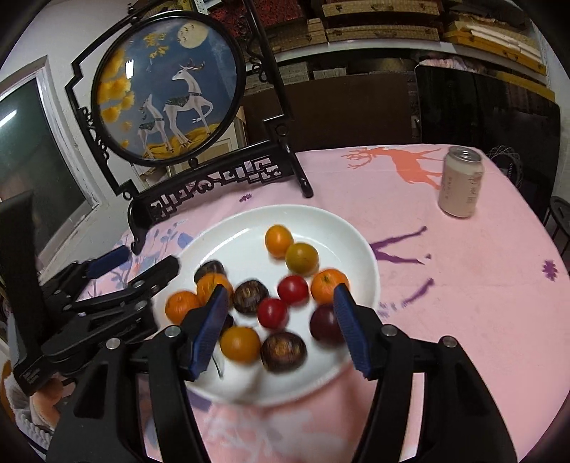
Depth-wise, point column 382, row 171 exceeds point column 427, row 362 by 30.7 centimeters.
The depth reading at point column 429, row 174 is 32.7 centimeters.
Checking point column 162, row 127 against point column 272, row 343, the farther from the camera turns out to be point column 162, row 127.
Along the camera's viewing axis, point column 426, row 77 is 56.7 centimeters out.
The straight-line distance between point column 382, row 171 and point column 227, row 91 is 31.3 centimeters.
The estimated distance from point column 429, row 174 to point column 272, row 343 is 37.9 centimeters.
